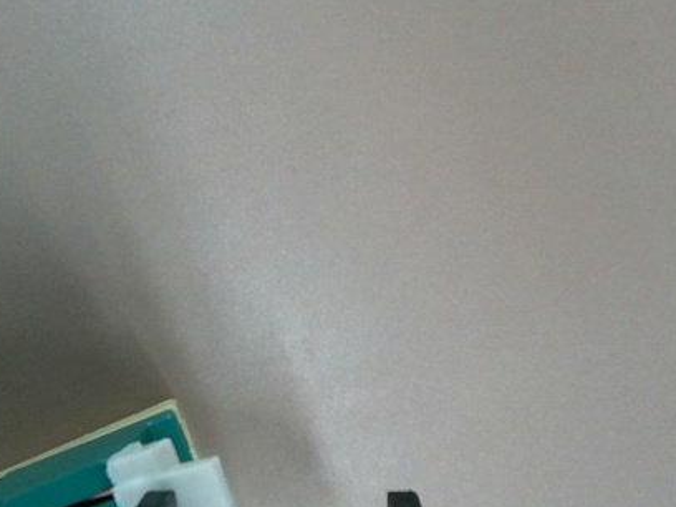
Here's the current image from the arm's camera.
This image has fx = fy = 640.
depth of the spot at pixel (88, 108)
215 millimeters
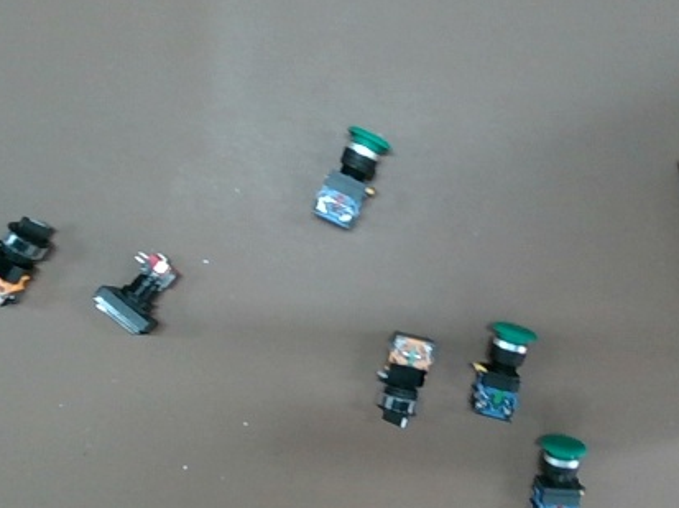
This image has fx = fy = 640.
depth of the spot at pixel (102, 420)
553 millimeters
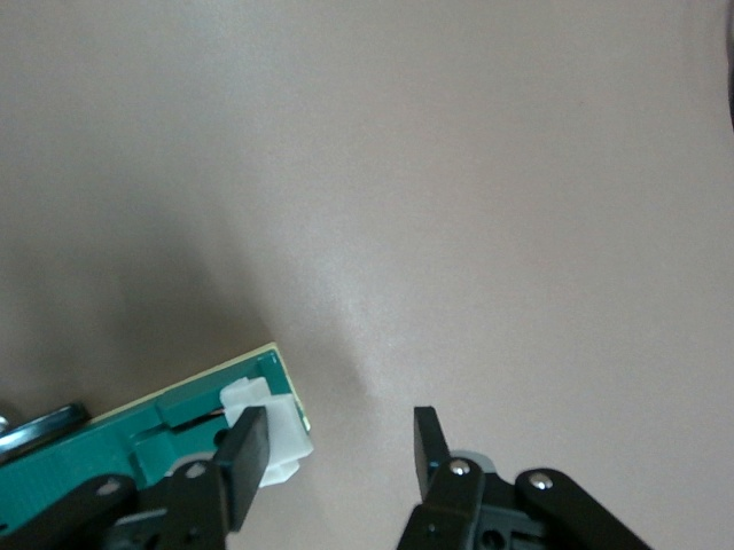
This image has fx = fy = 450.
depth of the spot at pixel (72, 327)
203 millimeters
